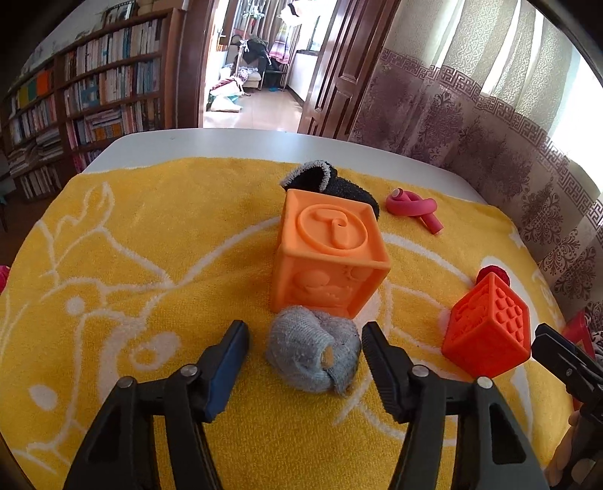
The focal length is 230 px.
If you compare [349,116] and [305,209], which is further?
[349,116]

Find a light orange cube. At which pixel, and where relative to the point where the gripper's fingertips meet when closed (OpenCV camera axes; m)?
[330,256], offset (0.012, -0.039, -0.022)

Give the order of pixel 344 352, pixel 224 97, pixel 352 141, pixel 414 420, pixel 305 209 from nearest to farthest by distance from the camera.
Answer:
pixel 414 420 → pixel 344 352 → pixel 305 209 → pixel 352 141 → pixel 224 97

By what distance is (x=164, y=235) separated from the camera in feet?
0.492

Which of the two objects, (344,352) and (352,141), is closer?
(344,352)

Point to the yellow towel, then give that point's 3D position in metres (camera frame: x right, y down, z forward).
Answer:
(151,234), at (-0.117, -0.024, 0.148)

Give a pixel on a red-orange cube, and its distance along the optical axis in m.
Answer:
[488,326], 0.110 m

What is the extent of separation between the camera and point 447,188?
36.8 centimetres

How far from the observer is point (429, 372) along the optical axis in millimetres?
71

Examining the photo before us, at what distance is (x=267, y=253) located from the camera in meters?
0.168

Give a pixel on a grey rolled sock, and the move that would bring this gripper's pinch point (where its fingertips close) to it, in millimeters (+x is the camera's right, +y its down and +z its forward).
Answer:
(315, 352), offset (5, 2, -38)

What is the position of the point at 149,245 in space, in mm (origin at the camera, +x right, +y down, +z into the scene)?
(-114, -15, 141)

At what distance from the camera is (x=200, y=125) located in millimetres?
1291

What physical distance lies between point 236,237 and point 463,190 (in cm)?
48.7

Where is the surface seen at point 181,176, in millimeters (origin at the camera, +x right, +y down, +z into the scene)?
(-126, -90, 199)

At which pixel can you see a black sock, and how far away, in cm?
(332, 183), 15.7 cm

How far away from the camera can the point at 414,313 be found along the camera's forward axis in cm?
15.9

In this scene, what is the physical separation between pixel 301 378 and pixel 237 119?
279.9 centimetres

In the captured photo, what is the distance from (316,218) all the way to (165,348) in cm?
11.3

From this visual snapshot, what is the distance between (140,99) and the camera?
79.7 centimetres

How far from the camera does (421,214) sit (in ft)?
0.742

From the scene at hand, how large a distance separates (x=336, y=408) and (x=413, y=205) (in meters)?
0.206
